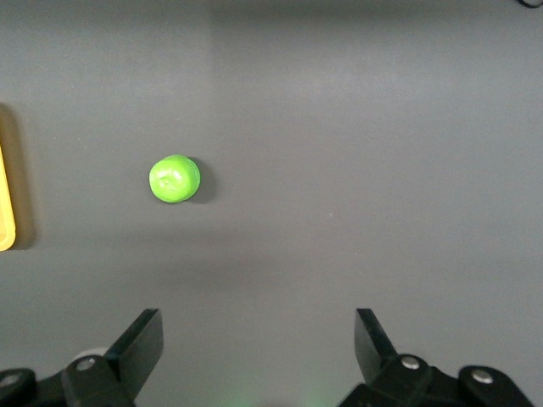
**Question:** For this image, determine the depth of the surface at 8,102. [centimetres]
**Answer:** 55.3 cm

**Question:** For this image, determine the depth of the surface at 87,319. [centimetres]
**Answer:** 63.5 cm

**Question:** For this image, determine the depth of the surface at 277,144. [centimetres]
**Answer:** 55.1 cm

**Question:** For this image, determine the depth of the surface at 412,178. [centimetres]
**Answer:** 55.5 cm

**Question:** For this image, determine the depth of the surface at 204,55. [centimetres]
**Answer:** 52.5 cm

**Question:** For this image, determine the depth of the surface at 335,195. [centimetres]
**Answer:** 56.6 cm

